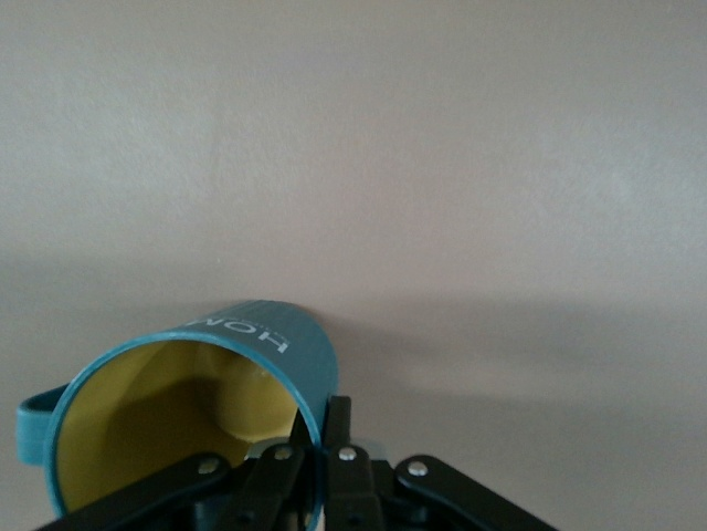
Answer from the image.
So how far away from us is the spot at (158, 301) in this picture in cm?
About 22.0 centimeters.

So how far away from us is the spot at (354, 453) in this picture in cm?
About 11.8 centimeters.

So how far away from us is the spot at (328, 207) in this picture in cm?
About 21.5 centimeters.

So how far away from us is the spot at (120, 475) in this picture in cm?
About 15.5 centimeters.

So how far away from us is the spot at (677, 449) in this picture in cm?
About 22.5 centimeters.

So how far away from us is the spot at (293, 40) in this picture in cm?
About 20.7 centimeters.

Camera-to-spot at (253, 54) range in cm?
About 20.8 centimeters.

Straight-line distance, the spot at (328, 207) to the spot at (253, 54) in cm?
About 8.3 centimeters.

